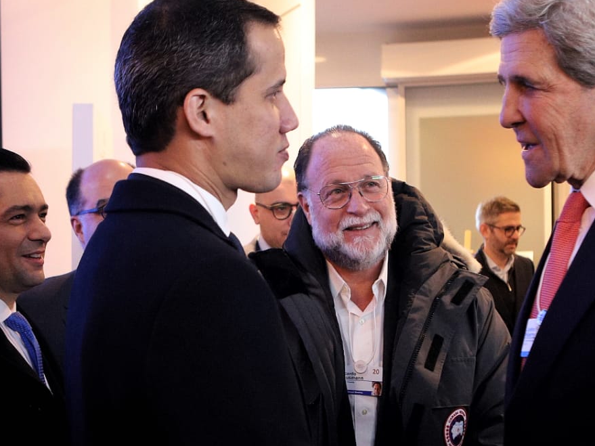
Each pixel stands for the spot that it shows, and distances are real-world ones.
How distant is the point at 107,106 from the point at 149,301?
11.4ft

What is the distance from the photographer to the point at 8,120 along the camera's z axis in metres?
4.36

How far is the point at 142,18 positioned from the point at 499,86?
882 centimetres

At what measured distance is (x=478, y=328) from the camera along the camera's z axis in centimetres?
228

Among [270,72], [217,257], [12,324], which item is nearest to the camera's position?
[217,257]

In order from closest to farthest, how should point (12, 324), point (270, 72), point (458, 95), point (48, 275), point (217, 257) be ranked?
point (217, 257) → point (270, 72) → point (12, 324) → point (48, 275) → point (458, 95)

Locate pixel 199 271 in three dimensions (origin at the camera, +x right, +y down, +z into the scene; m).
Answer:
(-0.13, 0.06, 1.13)

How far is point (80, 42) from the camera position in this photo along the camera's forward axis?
443 cm

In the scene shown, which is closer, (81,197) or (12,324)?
(12,324)

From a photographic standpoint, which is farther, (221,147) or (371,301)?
(371,301)

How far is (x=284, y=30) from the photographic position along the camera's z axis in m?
4.99

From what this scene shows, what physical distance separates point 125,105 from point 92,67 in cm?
325

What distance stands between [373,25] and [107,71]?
590 centimetres

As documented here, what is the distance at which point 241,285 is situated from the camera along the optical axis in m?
1.13

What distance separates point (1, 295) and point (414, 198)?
122cm

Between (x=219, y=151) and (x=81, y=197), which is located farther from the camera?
(x=81, y=197)

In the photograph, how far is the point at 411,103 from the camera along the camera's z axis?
1030 centimetres

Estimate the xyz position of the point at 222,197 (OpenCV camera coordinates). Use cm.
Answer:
(-12, -4, 135)

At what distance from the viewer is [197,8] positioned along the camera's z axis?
4.28 feet

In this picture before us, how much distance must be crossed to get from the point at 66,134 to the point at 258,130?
3293 millimetres

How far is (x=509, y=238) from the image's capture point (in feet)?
20.4

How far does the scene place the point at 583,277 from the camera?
1361mm

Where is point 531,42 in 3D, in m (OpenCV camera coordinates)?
(0.40, -0.31, 1.52)
